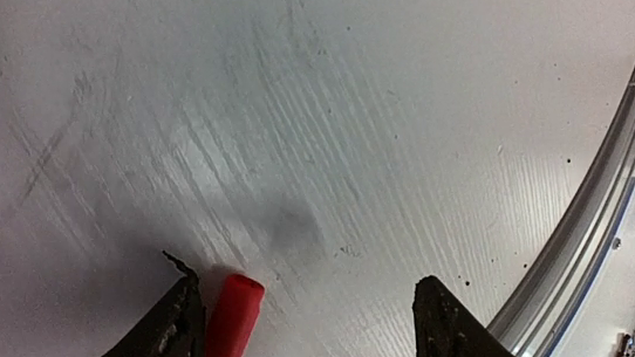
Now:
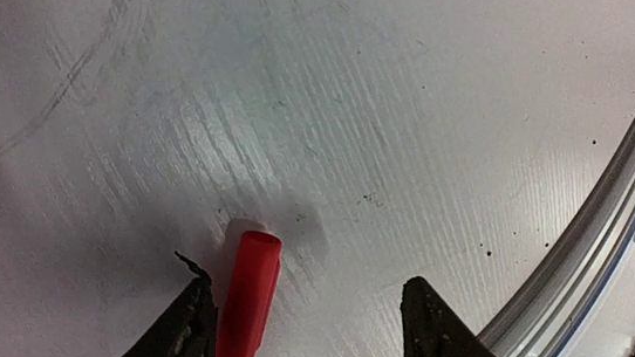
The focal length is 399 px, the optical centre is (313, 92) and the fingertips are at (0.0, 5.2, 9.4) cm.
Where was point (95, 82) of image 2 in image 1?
[66, 165]
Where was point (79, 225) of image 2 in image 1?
[63, 294]
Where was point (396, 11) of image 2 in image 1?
[366, 63]
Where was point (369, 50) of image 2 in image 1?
[340, 108]
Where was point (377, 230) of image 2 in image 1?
[355, 277]
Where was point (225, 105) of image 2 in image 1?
[198, 178]
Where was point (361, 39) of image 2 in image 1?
[331, 97]
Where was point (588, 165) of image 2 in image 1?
[564, 183]
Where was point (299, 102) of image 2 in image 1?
[271, 167]
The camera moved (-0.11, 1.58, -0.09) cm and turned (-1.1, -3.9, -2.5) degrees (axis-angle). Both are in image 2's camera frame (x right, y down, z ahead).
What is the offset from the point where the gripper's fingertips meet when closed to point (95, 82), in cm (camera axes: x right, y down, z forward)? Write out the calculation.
In image 1: (66, 165)
Lens distortion: too large to triangulate
Estimated depth ≈ 8.6 cm
Right of the camera ≈ -5.2 cm
Down from the camera ≈ -0.2 cm
From the fingertips = (right, down, depth) - fingertips = (-5.2, -0.2, 8.6) - (0.0, 5.2, 9.4) = (-5.2, -5.4, -0.8) cm
Between the fingers? no
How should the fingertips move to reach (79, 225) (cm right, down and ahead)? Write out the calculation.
In image 1: (63, 294)
Lens distortion: too large to triangulate
Estimated depth ≈ 8.5 cm
Right of the camera ≈ -5.9 cm
Down from the camera ≈ 3.3 cm
From the fingertips = (right, down, depth) - fingertips = (-5.9, 3.3, 8.5) - (0.0, 5.2, 9.4) = (-5.9, -1.9, -0.9) cm
Between the fingers? no
